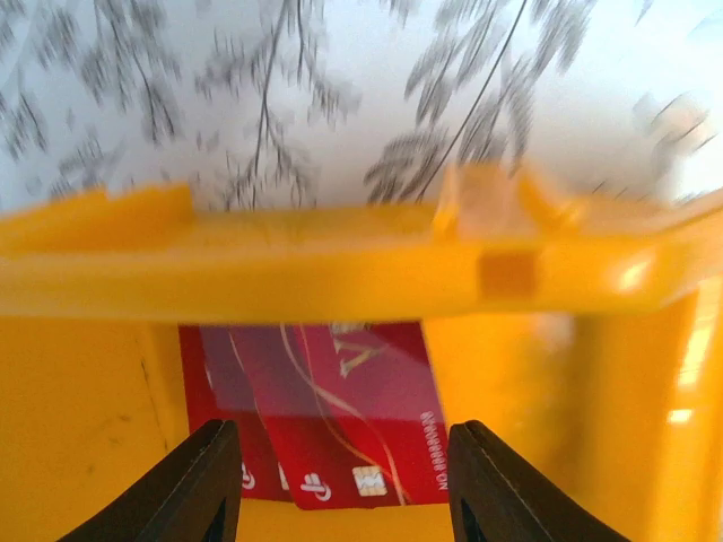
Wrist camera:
- Estimate how far from the lens the point at column 665, row 204 is. I need it in cm. Just the number.
= 12.7
- Between the point at column 665, row 204 and the point at column 157, row 419, how far is it (cm)? Just the number.
= 16.6
- is the point at column 142, row 273 further away than 10 centimeters from cam
= No.
- Going by depth from the camera, is the point at column 48, row 221 the nearer one relative to the point at column 237, row 216?
= Yes.
- Find the distance between the point at column 237, row 216 and the point at column 410, row 438. I need it in cm. Just the number.
= 8.5
- What's the distance from my viewpoint to the point at column 410, row 438 (cm)? Just the number.
= 14.7
- Estimate depth: the point at column 329, row 516. I need it in cm. Just the number.
= 16.0
